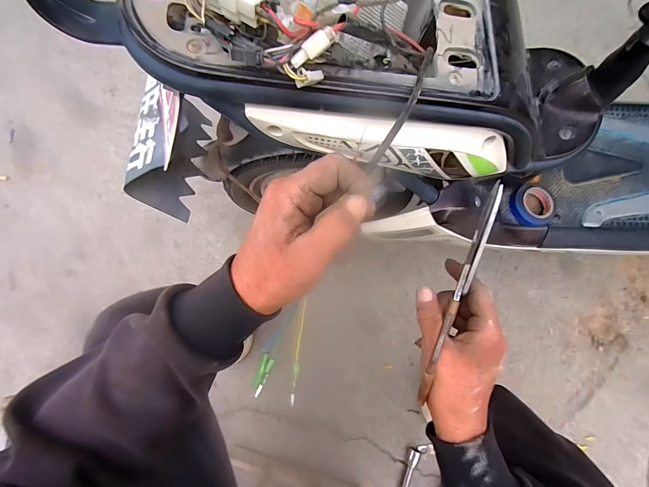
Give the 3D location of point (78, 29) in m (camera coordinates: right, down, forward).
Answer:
(-0.218, -0.189, 0.288)

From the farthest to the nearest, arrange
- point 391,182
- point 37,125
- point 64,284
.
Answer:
point 37,125 > point 64,284 > point 391,182

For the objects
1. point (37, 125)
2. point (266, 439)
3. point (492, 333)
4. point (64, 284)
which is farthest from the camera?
point (37, 125)

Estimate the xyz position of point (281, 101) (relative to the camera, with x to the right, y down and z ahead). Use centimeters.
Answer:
(-3.6, -11.9, 27.2)

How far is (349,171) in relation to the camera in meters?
0.21

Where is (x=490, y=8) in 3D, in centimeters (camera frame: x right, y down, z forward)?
(15.7, -22.3, 30.8)

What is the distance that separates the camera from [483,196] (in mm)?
451

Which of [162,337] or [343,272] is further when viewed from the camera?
[343,272]

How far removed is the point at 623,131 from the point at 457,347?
0.56 meters

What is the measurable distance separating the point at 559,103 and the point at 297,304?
2.019 feet

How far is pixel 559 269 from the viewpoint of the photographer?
0.81m

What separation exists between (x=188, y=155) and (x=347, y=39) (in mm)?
349

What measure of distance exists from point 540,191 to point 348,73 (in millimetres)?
386

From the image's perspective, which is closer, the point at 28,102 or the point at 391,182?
the point at 391,182

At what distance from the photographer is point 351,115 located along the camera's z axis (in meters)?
0.29

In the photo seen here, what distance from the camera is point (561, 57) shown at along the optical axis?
15.47 inches

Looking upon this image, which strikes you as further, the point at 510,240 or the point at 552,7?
the point at 552,7

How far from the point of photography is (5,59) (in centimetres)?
100.1

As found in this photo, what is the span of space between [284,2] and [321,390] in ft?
2.42

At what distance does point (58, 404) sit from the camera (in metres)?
0.24

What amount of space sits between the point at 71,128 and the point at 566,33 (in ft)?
4.88

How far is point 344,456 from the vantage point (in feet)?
2.38

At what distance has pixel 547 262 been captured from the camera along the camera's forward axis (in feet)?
2.70
